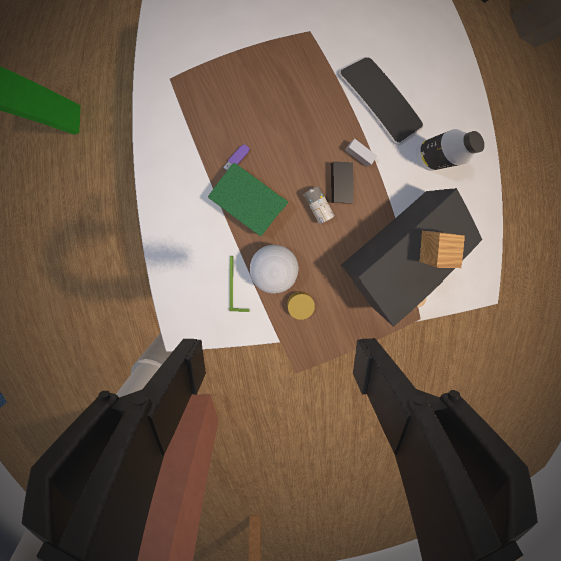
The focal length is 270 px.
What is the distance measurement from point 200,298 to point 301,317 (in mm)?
161

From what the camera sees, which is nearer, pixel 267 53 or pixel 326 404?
pixel 267 53

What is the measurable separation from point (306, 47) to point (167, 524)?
1323 millimetres

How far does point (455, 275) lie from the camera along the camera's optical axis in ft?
1.408

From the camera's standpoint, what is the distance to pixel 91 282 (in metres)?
1.217

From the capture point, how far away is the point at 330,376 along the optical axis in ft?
4.619

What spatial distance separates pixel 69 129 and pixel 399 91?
1.493 m

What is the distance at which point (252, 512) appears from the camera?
1.747 m

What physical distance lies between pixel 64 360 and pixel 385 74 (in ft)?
6.805

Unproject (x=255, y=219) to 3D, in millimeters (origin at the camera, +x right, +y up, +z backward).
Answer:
(-33, 82, -357)

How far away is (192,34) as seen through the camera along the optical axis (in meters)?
0.306

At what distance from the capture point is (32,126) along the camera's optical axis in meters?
0.960

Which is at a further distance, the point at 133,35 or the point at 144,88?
the point at 133,35

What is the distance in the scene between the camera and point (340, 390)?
4.711 feet

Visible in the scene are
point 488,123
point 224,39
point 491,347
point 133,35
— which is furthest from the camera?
point 491,347

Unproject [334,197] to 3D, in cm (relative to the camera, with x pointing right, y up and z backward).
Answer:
(7.8, 12.0, -37.2)

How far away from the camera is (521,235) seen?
4.187 ft
